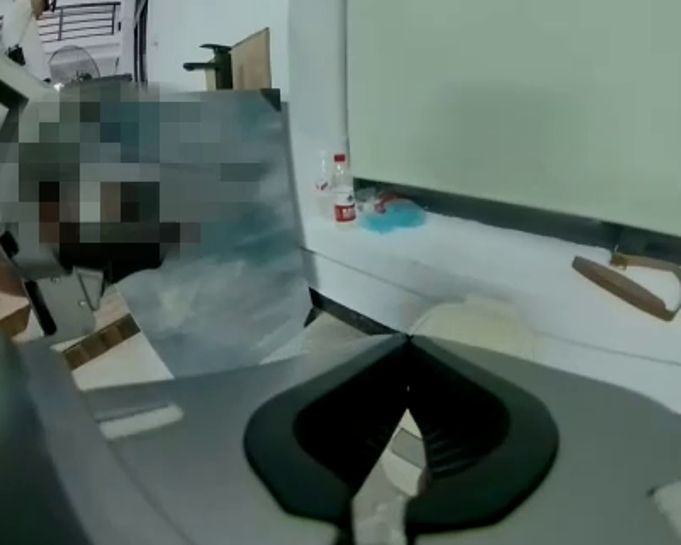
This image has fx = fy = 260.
- What's the straight distance from the spot at (534, 50) over to the spot at (501, 338), in inches? Round it.
- 24 in
- how far apart the spot at (613, 51) and the brown strap at (637, 284)
[inches] Round it.
- 20 in
- Depth reading at the brown strap at (637, 284), in inches? Round it.
- 13 in
- Can you tell if the spot at (501, 338) is more than 10 in away from the camera? (yes/no)
- yes
- Length of the straight line joining the spot at (301, 19) and the spot at (625, 303), in inches? Round it.
- 42 in
- Please tell me the depth of the spot at (625, 303) as seen from the camera. [inches] Round it.
- 13 in
- Give me the range from the camera to the spot at (534, 50). [inches] Round it.
- 12 in
- Looking at this photo, is the spot at (309, 328) or the spot at (301, 19) farther from where the picture was taken?
- the spot at (309, 328)
